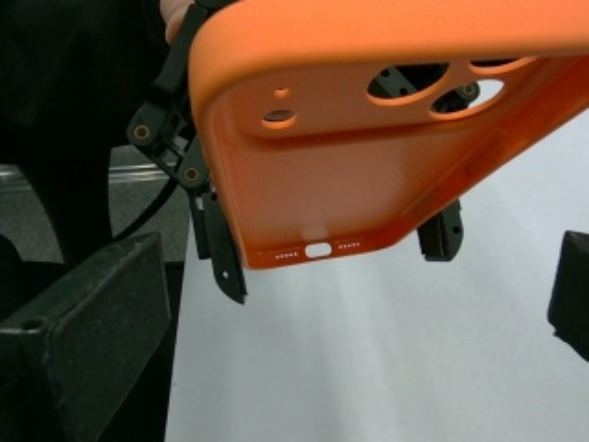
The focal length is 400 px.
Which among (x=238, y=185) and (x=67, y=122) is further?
(x=67, y=122)

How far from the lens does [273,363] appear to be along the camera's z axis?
0.786 feet

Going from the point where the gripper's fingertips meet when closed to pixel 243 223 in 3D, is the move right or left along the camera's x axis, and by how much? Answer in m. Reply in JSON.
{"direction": "left", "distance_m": 0.034}

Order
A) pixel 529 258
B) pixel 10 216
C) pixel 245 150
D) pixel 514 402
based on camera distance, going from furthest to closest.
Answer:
pixel 10 216 > pixel 529 258 > pixel 514 402 > pixel 245 150

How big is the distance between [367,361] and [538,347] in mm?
110

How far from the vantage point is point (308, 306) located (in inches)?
10.55

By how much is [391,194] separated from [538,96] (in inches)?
2.32

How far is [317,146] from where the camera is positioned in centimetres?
9.3

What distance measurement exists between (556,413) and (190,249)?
0.852ft

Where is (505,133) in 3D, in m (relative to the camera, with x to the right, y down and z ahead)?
(0.053, -0.022, 0.097)

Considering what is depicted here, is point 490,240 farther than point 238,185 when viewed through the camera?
Yes

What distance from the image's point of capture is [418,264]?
0.958ft

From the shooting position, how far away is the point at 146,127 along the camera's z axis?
0.141 meters

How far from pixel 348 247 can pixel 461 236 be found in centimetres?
5.2

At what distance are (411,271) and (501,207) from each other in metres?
0.117

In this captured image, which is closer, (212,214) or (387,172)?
(387,172)

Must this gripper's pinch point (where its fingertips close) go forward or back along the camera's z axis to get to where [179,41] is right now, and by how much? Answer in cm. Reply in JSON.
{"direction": "forward", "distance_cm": 2.7}

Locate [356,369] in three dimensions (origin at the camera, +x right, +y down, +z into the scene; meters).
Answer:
(0.037, 0.088, 0.235)

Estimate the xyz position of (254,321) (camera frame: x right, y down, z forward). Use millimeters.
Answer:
(-25, 65, 260)

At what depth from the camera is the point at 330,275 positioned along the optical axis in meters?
0.286

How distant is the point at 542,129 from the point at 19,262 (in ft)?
1.210

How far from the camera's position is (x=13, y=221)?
1.286 meters

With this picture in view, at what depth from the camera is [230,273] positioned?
5.42 inches

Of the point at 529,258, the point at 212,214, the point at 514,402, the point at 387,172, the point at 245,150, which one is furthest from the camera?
the point at 529,258

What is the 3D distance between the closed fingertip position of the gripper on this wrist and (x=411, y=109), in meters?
0.041

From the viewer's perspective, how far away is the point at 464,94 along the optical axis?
0.157m

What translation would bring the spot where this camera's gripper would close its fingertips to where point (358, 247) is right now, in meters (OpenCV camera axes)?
(0.014, 0.006, 0.077)
